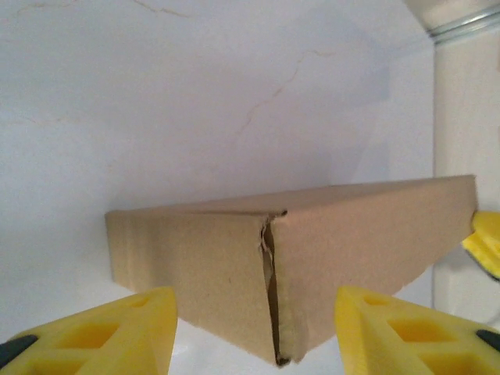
the plain brown cardboard paper box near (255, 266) camera range: 10.9 centimetres.
